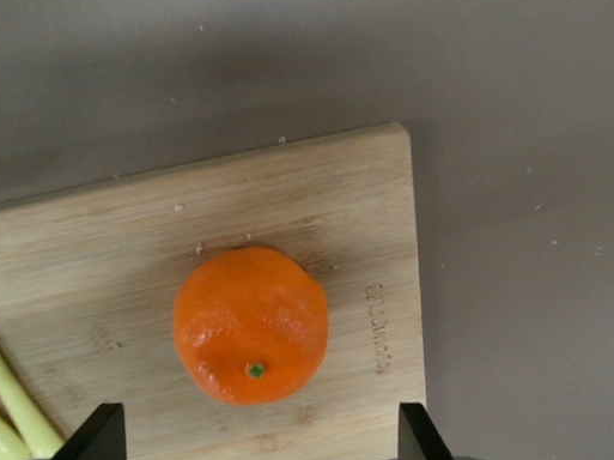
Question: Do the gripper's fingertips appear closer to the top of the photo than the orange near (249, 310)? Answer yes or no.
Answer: No.

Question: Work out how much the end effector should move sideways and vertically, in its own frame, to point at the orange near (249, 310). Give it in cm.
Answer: Left 0.8 centimeters, then up 2.9 centimeters.

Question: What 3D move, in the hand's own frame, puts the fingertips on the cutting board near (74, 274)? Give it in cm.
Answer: Left 10.0 centimeters, then up 3.7 centimeters, then forward 7.3 centimeters.

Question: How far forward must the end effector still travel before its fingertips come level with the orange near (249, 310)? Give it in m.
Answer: About 0.032 meters.

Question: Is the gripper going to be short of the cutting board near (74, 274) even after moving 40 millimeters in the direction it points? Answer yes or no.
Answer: Yes.

